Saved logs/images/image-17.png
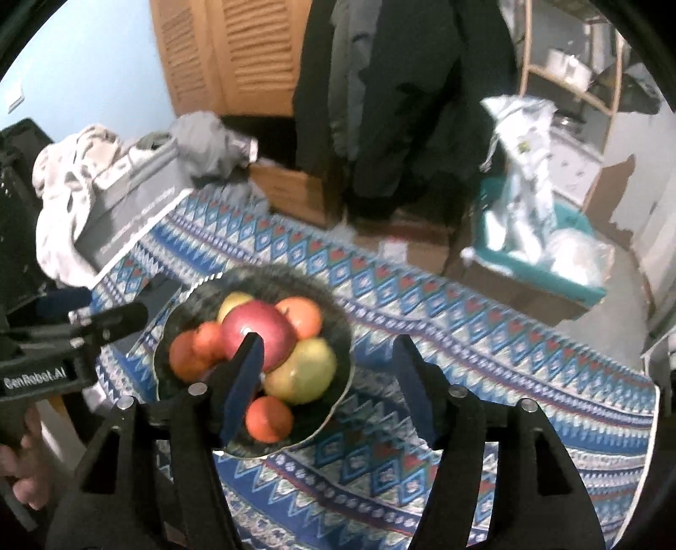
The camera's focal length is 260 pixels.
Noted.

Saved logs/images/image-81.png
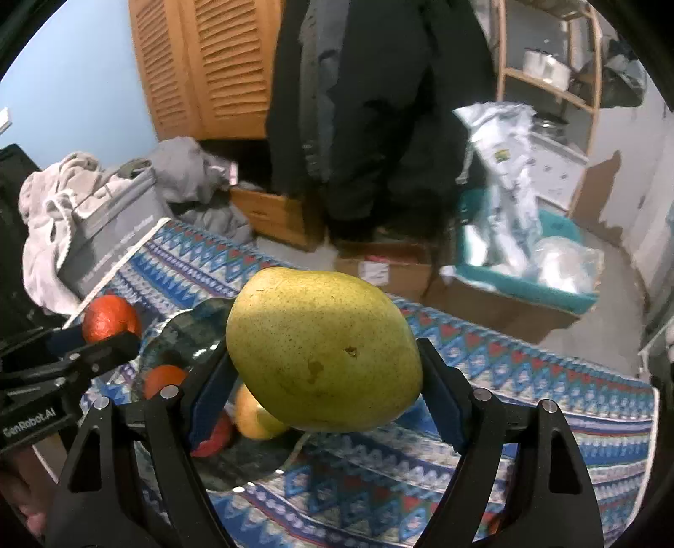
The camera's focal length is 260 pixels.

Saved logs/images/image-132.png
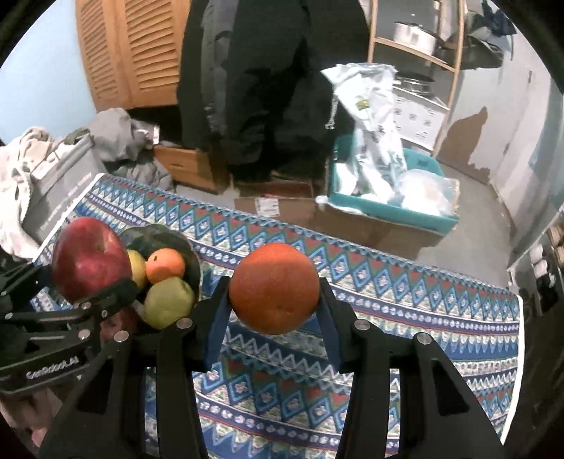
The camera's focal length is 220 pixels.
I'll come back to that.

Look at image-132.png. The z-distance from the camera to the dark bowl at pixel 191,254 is 29.5cm.
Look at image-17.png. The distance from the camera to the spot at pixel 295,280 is 35.5cm.
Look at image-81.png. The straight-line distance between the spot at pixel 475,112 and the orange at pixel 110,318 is 52.4cm.
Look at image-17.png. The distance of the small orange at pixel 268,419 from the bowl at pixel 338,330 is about 12.1cm.
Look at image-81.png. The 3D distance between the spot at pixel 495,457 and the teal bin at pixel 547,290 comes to 47.9cm.
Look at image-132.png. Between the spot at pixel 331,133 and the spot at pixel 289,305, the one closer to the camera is the spot at pixel 289,305.
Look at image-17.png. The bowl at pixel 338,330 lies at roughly 28.1cm from the camera.
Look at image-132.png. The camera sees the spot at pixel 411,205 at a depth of 44.4cm.
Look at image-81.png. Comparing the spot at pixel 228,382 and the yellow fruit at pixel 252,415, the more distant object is the yellow fruit at pixel 252,415.
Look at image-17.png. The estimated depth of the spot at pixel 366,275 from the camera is 35.9cm.
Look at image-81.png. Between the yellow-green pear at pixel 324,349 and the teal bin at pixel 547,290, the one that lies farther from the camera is the teal bin.
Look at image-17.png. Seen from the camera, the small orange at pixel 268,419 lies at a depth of 20.7cm.
